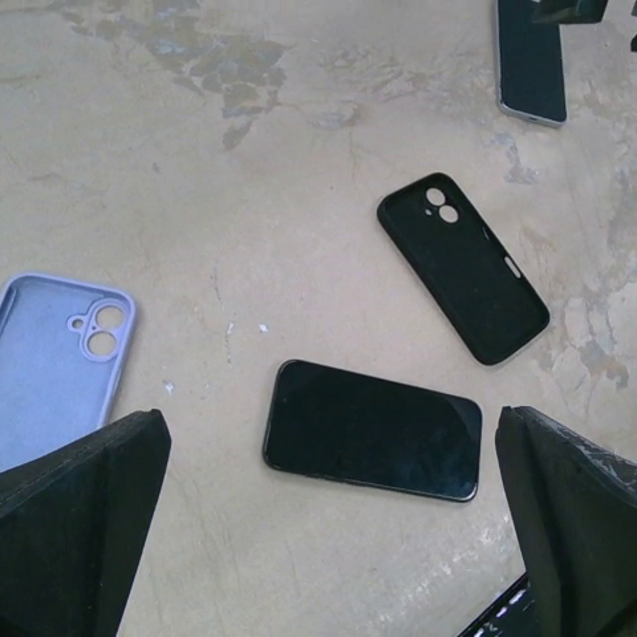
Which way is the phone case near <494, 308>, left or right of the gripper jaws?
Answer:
right
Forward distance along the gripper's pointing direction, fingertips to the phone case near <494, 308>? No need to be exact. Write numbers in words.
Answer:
two hundred twenty millimetres
